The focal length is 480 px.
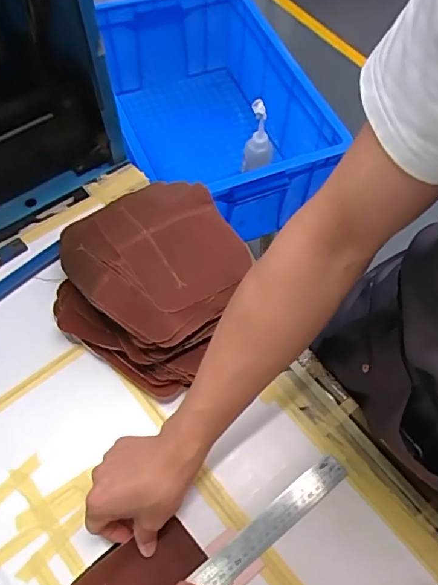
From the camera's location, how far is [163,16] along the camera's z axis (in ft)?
3.359

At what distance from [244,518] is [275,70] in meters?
0.859

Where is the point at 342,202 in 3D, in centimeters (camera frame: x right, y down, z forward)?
(8.8, -6.2, 34.3)

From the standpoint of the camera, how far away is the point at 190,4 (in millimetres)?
1031

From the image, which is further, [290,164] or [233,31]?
[233,31]

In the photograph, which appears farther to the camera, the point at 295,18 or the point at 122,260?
the point at 295,18

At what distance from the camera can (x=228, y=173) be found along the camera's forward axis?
40.50 inches

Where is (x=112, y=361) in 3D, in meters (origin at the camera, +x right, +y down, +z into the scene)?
(-0.120, 0.079, 0.553)

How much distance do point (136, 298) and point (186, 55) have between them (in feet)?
2.583

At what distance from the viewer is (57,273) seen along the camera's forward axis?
2.037ft

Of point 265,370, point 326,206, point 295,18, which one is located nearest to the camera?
point 326,206

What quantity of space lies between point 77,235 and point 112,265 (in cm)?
10.4

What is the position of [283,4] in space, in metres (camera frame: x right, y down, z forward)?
(0.283, -1.231, 2.178)

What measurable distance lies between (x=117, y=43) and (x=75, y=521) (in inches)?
36.24

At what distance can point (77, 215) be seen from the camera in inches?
26.42

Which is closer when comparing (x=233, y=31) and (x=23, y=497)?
(x=23, y=497)

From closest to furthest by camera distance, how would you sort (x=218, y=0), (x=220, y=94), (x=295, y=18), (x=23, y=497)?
1. (x=23, y=497)
2. (x=218, y=0)
3. (x=220, y=94)
4. (x=295, y=18)

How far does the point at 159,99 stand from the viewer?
1.118 m

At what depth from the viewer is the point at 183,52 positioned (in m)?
1.102

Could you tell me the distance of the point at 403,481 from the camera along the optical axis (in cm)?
49.9

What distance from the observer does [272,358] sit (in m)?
0.398

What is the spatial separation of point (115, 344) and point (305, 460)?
24.7 cm
